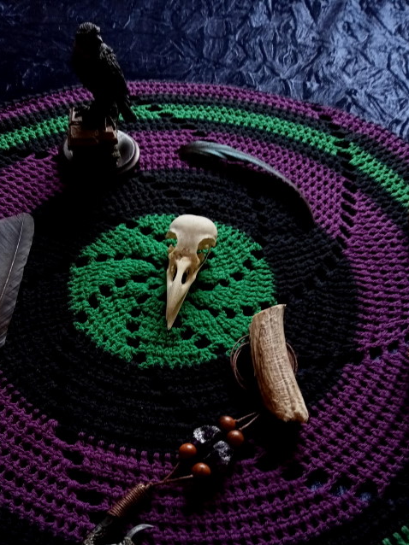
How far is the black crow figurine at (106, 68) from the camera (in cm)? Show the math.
Opposite edges: (80, 25), (116, 126)
Physical size ≈ 8.1 cm
Apparent size = √((116 - 80)² + (126 - 25)²) = 107 px
Focal length ≈ 550 px
Distance from the camera = focal length × physical size / apparent size = 550 × 8.1 / 107 = 41.6 cm
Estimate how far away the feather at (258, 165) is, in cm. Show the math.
Opposite edges: (182, 146), (311, 208)
Physical size ≈ 11.5 cm
Apparent size = √((311 - 182)² + (208 - 146)²) = 143 px
Distance from the camera = focal length × physical size / apparent size = 550 × 11.5 / 143 = 44.2 cm
